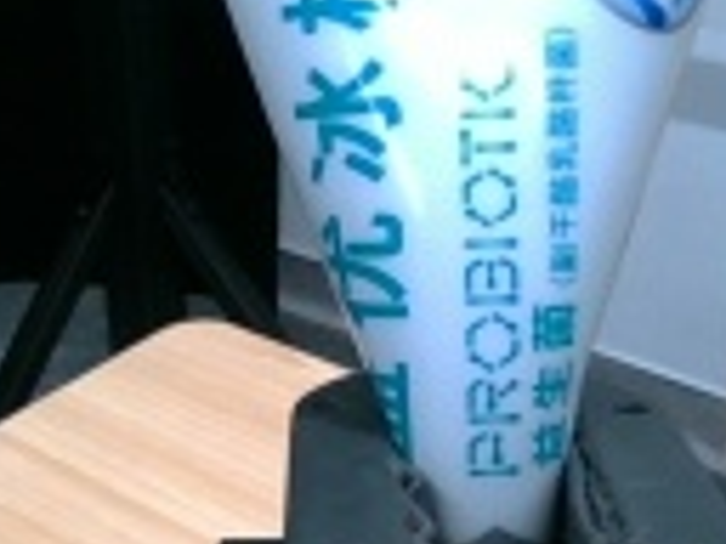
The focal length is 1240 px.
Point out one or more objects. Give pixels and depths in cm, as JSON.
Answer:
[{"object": "tube", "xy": [467, 144], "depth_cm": 7.9}]

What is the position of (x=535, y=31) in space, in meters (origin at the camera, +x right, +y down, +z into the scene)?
(0.011, -0.015, 0.077)

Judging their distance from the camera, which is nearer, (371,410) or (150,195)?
(371,410)

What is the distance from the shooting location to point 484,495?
87mm

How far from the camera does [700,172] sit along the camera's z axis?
1449mm

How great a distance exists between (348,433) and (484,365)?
0.044 ft

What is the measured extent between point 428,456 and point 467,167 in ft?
0.069

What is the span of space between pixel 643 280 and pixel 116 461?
1.120m

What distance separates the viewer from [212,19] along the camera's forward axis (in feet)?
4.959

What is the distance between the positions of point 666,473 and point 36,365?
1545 millimetres

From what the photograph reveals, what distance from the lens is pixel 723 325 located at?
1.505 metres

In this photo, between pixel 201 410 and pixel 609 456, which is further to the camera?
pixel 201 410

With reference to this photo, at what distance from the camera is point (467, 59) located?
7.8 centimetres

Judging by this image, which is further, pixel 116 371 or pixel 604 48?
pixel 116 371

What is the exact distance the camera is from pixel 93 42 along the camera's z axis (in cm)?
148.3

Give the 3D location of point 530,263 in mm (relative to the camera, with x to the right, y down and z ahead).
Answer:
(11, 0, 82)

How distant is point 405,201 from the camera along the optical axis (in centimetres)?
8.1

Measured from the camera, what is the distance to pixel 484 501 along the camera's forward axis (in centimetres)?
8.7
